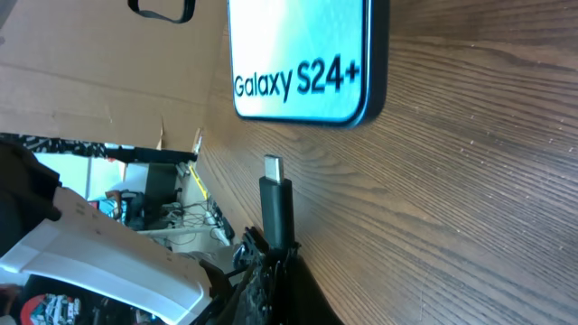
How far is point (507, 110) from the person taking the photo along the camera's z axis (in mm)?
238

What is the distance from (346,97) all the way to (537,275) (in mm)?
245

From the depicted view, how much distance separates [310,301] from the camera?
0.062 m

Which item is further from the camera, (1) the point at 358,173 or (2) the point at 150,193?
(2) the point at 150,193

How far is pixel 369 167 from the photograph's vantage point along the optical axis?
349 mm

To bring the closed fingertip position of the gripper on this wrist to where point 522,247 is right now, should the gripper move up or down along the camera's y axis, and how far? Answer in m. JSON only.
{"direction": "down", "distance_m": 0.032}

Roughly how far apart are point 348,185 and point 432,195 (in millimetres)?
111

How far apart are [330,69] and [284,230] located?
48 millimetres

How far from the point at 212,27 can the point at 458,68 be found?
0.668 meters

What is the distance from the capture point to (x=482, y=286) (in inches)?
9.57

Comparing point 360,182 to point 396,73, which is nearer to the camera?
point 396,73

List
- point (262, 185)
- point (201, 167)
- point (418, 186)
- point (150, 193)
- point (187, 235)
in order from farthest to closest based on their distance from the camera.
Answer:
point (150, 193) → point (187, 235) → point (201, 167) → point (418, 186) → point (262, 185)

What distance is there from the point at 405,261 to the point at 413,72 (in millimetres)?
199

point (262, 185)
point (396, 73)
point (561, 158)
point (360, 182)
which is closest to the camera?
point (262, 185)

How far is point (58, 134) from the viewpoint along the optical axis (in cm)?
67.9

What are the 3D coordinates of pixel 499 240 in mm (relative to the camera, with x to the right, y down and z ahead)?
(174, 65, 236)

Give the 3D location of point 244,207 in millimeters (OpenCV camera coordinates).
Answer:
(-87, 95, 605)

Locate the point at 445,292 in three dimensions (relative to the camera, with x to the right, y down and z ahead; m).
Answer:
(0.146, 0.121, 0.267)

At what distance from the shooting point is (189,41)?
75.2 cm

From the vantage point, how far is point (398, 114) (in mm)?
322

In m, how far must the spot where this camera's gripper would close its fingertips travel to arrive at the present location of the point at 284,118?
0.049

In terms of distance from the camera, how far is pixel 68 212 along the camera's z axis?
0.242 metres

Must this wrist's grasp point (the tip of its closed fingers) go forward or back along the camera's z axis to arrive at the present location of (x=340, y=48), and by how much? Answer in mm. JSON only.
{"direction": "back", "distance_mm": 23}

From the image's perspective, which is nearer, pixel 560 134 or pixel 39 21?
pixel 560 134

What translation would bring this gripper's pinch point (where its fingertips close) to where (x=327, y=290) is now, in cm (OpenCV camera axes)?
(5.5, 13.8, 29.6)

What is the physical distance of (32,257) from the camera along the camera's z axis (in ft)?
0.743

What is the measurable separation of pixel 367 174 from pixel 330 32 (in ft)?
0.968
